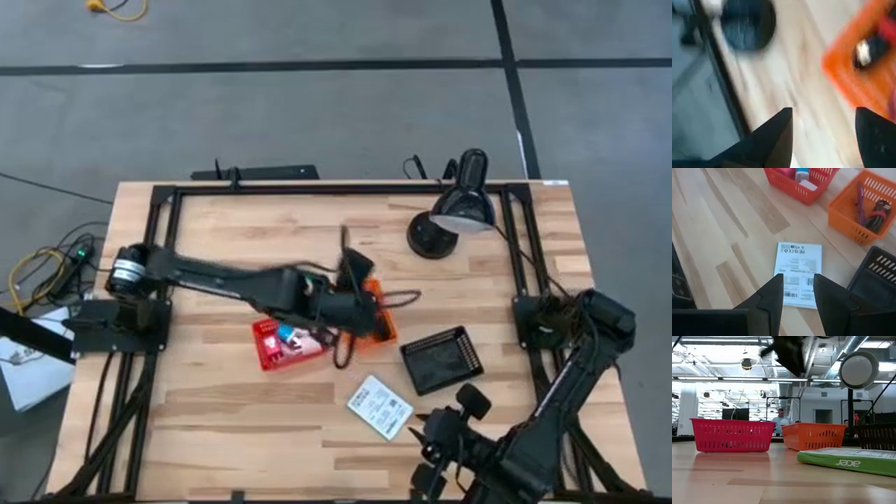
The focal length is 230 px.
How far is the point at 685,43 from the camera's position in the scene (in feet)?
1.825

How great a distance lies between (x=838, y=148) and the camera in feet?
1.124

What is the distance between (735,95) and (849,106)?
278 millimetres

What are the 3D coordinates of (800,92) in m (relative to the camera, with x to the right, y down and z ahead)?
(0.028, 0.013, 0.381)

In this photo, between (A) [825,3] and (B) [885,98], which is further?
(A) [825,3]

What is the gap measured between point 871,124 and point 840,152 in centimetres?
27.6

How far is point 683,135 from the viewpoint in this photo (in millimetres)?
3067

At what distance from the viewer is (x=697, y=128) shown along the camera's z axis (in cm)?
274.8

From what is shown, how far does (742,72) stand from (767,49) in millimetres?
90

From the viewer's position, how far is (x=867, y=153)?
0.288 ft

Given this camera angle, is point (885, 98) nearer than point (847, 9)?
Yes

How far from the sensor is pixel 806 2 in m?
0.347

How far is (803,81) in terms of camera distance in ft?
1.228

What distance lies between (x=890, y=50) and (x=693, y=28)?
435 millimetres

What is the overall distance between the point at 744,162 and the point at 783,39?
1.132ft

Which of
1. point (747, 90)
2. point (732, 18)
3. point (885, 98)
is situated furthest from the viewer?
point (747, 90)

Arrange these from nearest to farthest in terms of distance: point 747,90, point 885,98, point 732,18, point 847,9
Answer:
point 885,98 → point 847,9 → point 732,18 → point 747,90

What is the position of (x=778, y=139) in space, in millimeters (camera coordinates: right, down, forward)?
(-2, 18, 74)

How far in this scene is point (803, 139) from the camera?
0.392m

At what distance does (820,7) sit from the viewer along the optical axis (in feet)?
1.084

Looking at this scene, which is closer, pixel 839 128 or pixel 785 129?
pixel 785 129

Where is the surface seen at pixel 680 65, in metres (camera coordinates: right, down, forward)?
(-1.214, -0.228, 2.864)

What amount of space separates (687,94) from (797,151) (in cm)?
267.1
